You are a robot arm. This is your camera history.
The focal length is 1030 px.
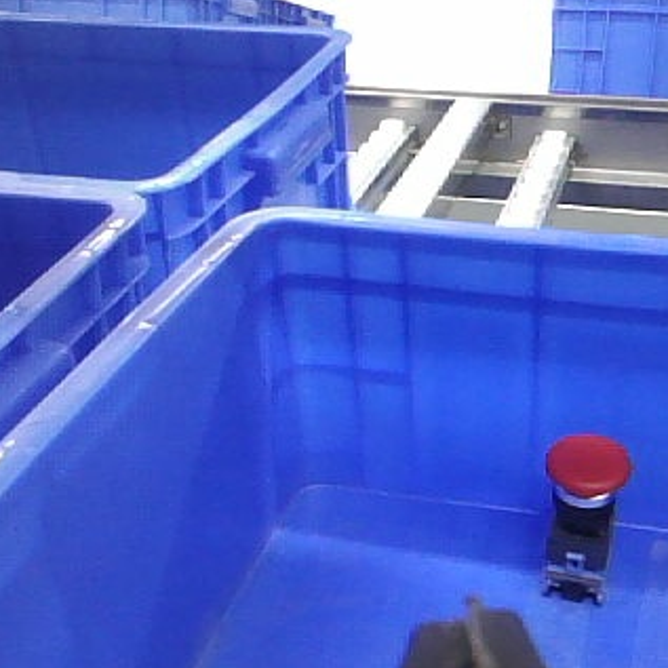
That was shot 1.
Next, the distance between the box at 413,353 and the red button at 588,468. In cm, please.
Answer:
10.6
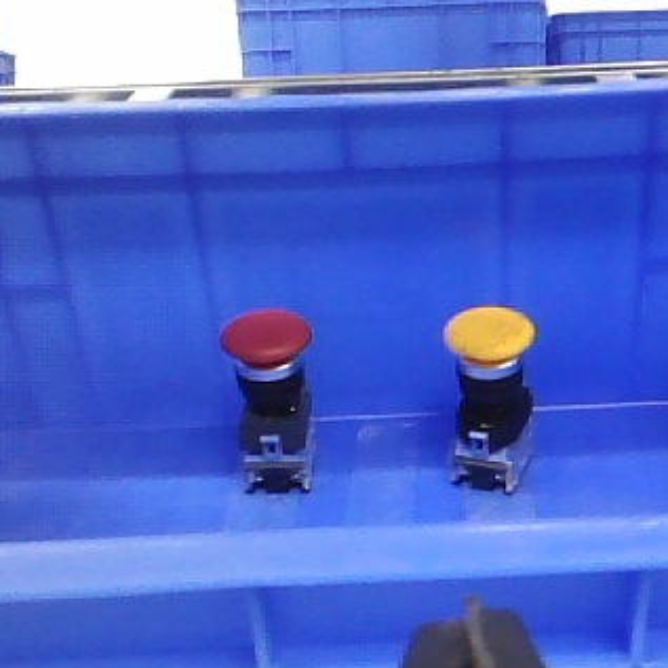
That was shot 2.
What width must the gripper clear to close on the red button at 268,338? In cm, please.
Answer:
3.8
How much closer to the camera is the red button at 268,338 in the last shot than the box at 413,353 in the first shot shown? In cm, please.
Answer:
7.0
